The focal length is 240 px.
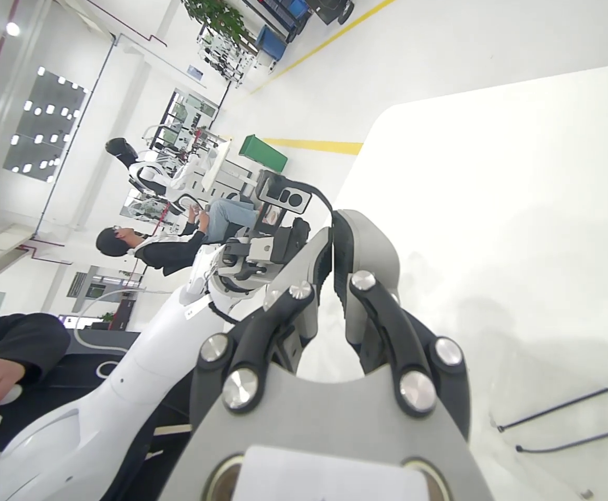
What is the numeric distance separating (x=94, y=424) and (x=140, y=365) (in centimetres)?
8.1

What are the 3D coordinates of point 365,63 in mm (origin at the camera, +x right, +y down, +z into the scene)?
(553, -1682, 1848)

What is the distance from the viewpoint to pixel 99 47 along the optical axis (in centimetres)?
501.1

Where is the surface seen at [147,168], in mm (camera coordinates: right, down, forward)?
(-1455, -801, 2310)

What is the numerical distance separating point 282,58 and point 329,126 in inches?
135.02

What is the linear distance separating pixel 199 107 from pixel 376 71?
5265 millimetres

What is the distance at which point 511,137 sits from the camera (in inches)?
10.21

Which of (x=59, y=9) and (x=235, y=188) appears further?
(x=59, y=9)

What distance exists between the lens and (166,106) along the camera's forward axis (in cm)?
550.9

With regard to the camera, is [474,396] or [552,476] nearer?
[552,476]

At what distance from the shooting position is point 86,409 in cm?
35.1

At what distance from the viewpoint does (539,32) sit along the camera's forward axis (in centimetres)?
79.2

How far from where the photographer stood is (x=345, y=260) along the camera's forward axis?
0.355 feet

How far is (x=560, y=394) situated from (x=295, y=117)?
3.22 meters

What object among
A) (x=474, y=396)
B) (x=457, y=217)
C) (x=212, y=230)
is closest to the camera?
(x=474, y=396)

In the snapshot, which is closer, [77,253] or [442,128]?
[442,128]

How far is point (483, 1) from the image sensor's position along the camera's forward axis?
1045 mm

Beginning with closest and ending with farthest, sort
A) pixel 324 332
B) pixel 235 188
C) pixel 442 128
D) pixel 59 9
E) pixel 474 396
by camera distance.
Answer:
pixel 474 396 → pixel 442 128 → pixel 324 332 → pixel 235 188 → pixel 59 9

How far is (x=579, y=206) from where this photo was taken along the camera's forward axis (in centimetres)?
19.6

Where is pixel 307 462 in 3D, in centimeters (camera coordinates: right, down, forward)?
(0.1, 4.0, 5.0)

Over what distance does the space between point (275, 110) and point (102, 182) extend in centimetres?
433.9

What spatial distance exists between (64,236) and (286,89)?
544.5cm

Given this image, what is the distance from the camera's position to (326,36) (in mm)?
2748
